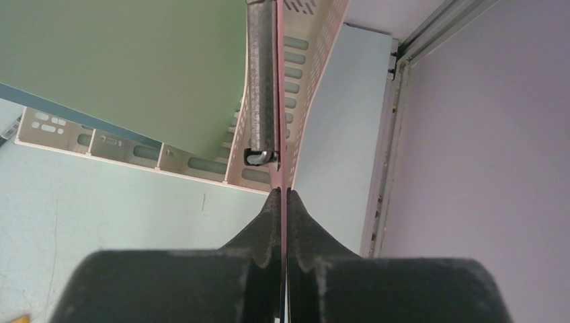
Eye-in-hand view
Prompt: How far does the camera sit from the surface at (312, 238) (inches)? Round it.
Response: The depth is 3 in.

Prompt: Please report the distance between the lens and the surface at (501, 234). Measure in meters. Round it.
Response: Its depth is about 0.26 m.

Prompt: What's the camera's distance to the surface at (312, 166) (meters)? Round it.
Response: Close to 0.45 m.

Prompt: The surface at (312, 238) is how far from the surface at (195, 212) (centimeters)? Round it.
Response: Around 37 cm, point to point.

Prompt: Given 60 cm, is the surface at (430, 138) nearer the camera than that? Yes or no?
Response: yes

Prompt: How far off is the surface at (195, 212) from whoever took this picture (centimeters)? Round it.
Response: About 43 cm.

